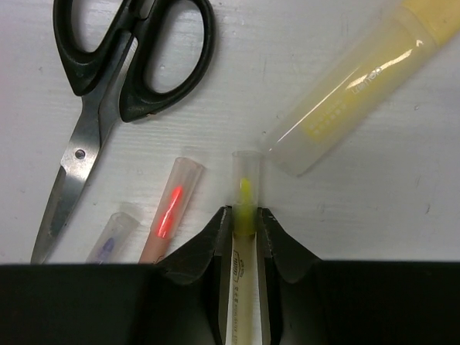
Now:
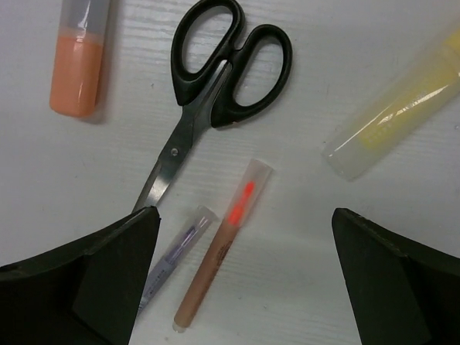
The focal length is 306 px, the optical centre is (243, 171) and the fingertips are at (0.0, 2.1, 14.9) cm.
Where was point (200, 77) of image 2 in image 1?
[98, 58]
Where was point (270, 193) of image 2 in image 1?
[205, 196]
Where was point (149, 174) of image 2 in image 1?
[53, 182]
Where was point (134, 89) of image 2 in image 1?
[17, 75]
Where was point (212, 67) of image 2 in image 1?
[113, 44]
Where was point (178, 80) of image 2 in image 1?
[70, 63]
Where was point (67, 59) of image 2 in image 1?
out of view
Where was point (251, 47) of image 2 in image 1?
[161, 15]
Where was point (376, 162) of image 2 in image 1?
[325, 153]
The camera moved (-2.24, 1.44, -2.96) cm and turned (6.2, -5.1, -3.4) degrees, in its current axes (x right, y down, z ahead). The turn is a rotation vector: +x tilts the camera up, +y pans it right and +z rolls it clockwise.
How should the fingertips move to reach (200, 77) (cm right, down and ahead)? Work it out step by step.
Match in image 1: (98, 58)
Lens distortion: small
Corrected for the turn = (98, 58) rotated by (-6.2, 5.1, 3.4) degrees = (140, 91)
Parallax in x = 140 - 200 = -60 px
Pixels from centre = 140 - 243 = -103 px
Depth = (focal length * move right - pixels from centre * move ahead) / parallax = (306 * (-2.24) - (-103) * (-2.96)) / (-60) = (-685.44 - 304.88) / (-60) = -990.32 / (-60) = 16.5 cm
Right of the camera = (x - centre x) * depth / focal length = (200 - 243) * 16.5 / 306 = -2.3 cm
Down from the camera = (y - centre y) * depth / focal length = (77 - 171) * 16.5 / 306 = -5.1 cm
From the fingertips = (right, down, depth) - fingertips = (-2.3, -5.1, 16.5) - (0.0, 2.1, 14.9) = (-2.3, -7.2, 1.6) cm
Between the fingers? no
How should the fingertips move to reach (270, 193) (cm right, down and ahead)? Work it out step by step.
Match in image 1: (205, 196)
Lens distortion: small
Corrected for the turn = (205, 196) rotated by (-6.2, 5.1, 3.4) degrees = (230, 228)
Parallax in x = 230 - 270 = -40 px
Pixels from centre = 230 - 243 = -13 px
Depth = (focal length * move right - pixels from centre * move ahead) / parallax = (306 * (-2.24) - (-13) * (-2.96)) / (-40) = (-685.44 - 38.48) / (-40) = -723.92 / (-40) = 18.1 cm
Right of the camera = (x - centre x) * depth / focal length = (270 - 243) * 18.1 / 306 = 1.6 cm
Down from the camera = (y - centre y) * depth / focal length = (193 - 171) * 18.1 / 306 = 1.3 cm
From the fingertips = (right, down, depth) - fingertips = (1.6, 1.3, 18.1) - (0.0, 2.1, 14.9) = (1.6, -0.8, 3.2) cm
Between the fingers? no
